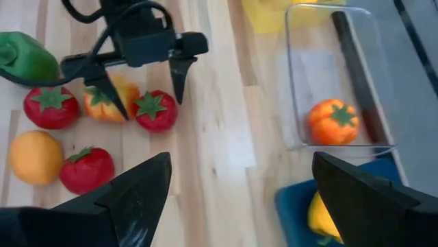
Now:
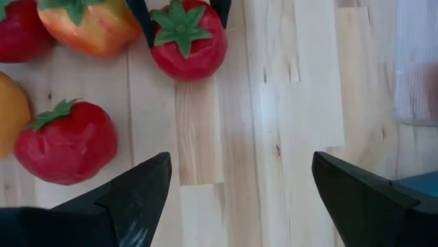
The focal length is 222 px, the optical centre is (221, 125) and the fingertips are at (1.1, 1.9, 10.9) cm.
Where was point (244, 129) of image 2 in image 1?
[192, 159]
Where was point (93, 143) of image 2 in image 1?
[101, 169]
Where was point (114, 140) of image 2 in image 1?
[113, 168]
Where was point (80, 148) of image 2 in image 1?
[94, 171]
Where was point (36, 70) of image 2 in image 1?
[67, 132]
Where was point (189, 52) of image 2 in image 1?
[154, 117]
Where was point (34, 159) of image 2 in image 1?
[70, 178]
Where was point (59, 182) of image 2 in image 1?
[80, 192]
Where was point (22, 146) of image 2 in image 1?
[64, 171]
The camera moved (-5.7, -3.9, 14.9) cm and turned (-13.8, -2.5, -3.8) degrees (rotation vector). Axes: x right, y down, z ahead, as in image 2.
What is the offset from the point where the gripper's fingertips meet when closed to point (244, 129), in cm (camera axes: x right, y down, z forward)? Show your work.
In image 1: (192, 159)
Lens distortion: small
Without the rotation = (192, 159) rotated by (13.8, 2.5, 3.8) degrees = (202, 104)
Disparity in x = 202 − 244 = -42 px
Pixels from centre = 202 − 221 = -19 px
Depth = (focal length × move right − pixels from centre × move ahead) / disparity = (222 × (-5.7) − (-19) × 14.9) / (-42) = (-1265.4 − (-283.1)) / (-42) = -982.3 / (-42) = 23.4 cm
Right of the camera = (x − centre x) × depth / focal length = (244 − 221) × 23.4 / 222 = 2.4 cm
Down from the camera = (y − centre y) × depth / focal length = (129 − 125) × 23.4 / 222 = 0.4 cm
Offset = (right, down, depth) − fingertips = (2.4, 0.4, 23.4) − (1.1, 1.9, 10.9) = (1.3, -1.5, 12.5) cm
Would closing now pinch that exact spot? no
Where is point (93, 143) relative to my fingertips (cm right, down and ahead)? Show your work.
In image 1: (101, 169)
Lens distortion: small
Without the rotation = (101, 169) rotated by (13.8, 2.5, 3.8) degrees = (114, 107)
Disparity in y = 107 − 143 = -36 px
Pixels from centre = 107 − 125 = -18 px
Depth = (focal length × move down − pixels from centre × move ahead) / disparity = (222 × (-3.9) − (-18) × 14.9) / (-36) = (-865.8 − (-268.2)) / (-36) = -597.6 / (-36) = 16.6 cm
Right of the camera ≈ -9.8 cm
Down from the camera ≈ 1.4 cm
Offset = (right, down, depth) − fingertips = (-9.8, 1.4, 16.6) − (1.1, 1.9, 10.9) = (-10.9, -0.5, 5.7) cm
Would closing now pinch that exact spot? no
